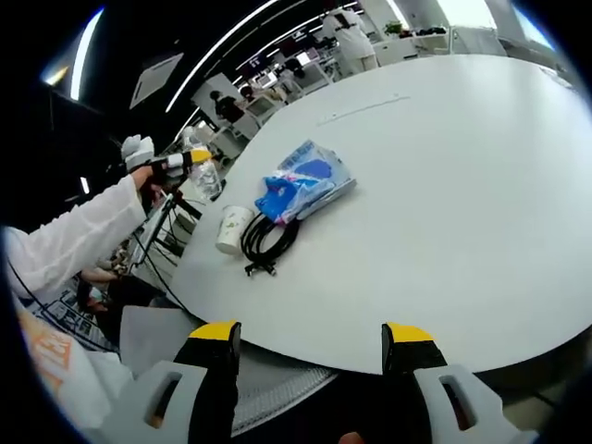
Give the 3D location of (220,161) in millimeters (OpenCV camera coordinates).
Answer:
(-2086, -1684, 4099)

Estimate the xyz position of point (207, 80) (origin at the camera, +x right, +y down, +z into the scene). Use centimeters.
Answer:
(-273.8, -411.9, 357.8)

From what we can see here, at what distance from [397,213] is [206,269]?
40.9 cm

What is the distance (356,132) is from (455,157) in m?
0.235

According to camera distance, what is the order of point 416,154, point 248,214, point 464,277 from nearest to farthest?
point 464,277 → point 416,154 → point 248,214

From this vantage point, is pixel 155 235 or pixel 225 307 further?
pixel 155 235

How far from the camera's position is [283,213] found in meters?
0.279

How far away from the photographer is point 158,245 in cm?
134.2

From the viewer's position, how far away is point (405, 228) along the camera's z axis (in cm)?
20.5

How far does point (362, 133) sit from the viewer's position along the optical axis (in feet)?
1.219

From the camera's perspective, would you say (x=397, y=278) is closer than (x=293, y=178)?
Yes

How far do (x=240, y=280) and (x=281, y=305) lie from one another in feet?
0.363

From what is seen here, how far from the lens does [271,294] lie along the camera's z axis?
10.25 inches

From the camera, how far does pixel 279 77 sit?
2860 millimetres

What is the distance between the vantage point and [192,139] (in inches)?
12.02

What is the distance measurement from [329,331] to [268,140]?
744 millimetres

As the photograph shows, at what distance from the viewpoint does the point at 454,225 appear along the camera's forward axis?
0.170 meters

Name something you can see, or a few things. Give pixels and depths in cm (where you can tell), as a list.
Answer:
- paper cup (233, 228): 33.2 cm
- coiled black cable (269, 240)
- blue packet (303, 185): 26.6 cm
